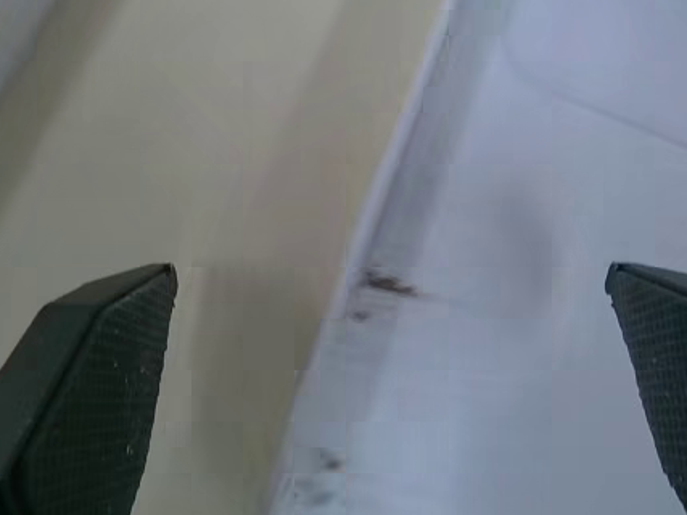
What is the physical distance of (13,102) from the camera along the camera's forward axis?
0.12 m

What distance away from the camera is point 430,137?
0.416 feet

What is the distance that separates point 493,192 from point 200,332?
62 millimetres

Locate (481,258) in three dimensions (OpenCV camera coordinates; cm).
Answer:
(2.7, 0.0, 12.3)

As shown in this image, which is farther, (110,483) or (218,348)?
(218,348)

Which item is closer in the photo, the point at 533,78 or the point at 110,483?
the point at 110,483

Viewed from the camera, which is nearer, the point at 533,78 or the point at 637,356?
the point at 637,356

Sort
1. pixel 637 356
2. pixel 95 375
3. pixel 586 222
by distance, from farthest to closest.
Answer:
pixel 586 222 → pixel 637 356 → pixel 95 375

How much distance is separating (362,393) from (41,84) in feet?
0.28

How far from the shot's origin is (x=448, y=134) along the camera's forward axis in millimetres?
127

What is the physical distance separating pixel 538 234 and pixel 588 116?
0.094ft

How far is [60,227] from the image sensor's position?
0.382 ft

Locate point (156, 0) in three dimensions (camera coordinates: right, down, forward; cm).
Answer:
(-3.8, -5.3, 12.8)

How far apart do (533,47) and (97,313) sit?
105mm

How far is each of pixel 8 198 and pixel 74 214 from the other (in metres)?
0.01

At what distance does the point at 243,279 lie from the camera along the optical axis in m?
0.12

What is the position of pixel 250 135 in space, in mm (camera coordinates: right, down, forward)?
(-18, -24, 125)

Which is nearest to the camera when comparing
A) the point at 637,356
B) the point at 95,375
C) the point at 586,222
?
the point at 95,375

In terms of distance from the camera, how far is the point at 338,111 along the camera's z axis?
12.7 cm

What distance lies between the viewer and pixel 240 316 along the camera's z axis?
0.12m

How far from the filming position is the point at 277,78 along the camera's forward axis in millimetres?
128

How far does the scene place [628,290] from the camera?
0.317 feet

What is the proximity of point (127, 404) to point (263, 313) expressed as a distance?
0.135 feet
